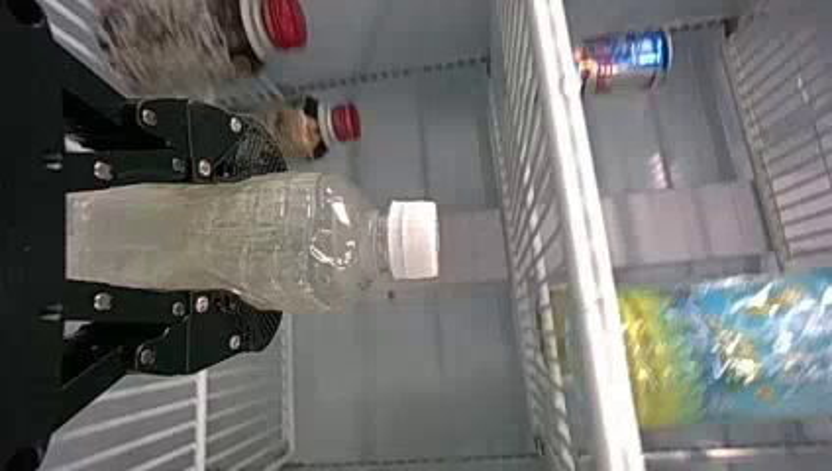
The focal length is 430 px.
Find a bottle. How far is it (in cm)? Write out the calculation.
Position in the image: (279, 238)
Edges: (253, 179), (253, 303)
Size in pixels = 303 - 179 = 124 px
Real size ~ 4.5 cm
Depth = focal length * real size / size in pixels = 430 * 4.5 / 124 = 15.6 cm
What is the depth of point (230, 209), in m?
0.146
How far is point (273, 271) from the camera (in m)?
0.146
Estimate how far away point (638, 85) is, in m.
0.368
